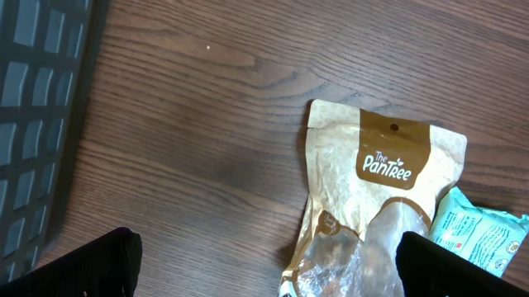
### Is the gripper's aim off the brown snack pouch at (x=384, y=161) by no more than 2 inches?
no

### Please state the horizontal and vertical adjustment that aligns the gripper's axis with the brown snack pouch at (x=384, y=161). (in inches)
right by 4.0 inches / down by 1.5 inches

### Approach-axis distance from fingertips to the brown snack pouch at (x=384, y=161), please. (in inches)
5.1 inches

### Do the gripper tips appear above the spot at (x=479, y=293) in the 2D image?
yes

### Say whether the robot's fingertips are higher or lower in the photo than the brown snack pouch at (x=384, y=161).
lower

